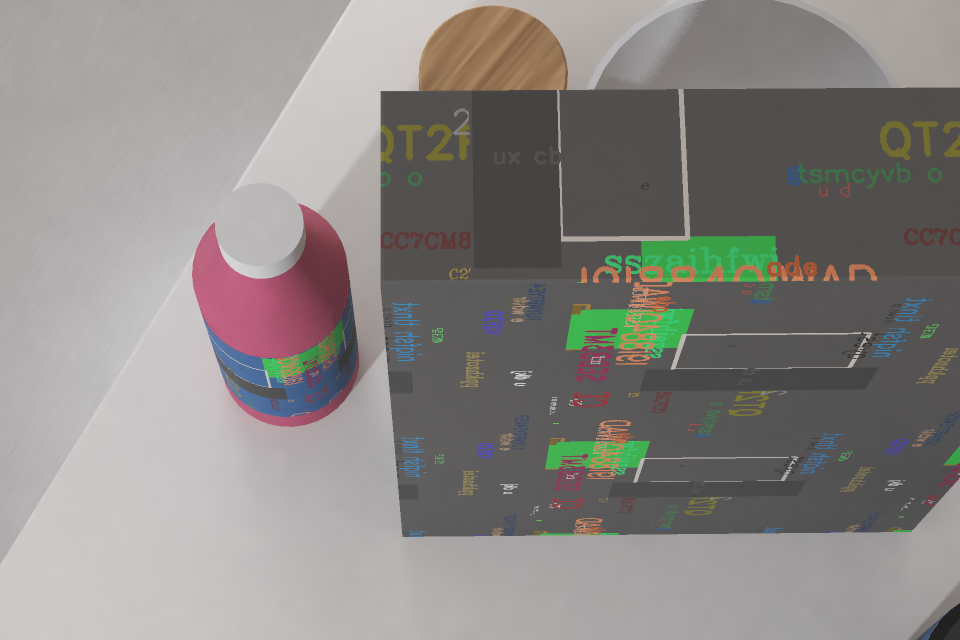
### which of the bottle at (277,306) and the spot at pixel (358,267) does the camera see from farther away
the spot at pixel (358,267)

### When you look at this photo, can you tell me which of the two, the box at (671,309) or the spot at pixel (503,556), is positioned farther away from the camera that took it?
the spot at pixel (503,556)

### Check: the spot at pixel (947,77) nearer than 60 cm to camera?
no

### Is the distance from the camera to the spot at pixel (724,482) smaller than the distance from the camera to the spot at pixel (179,204)?
yes

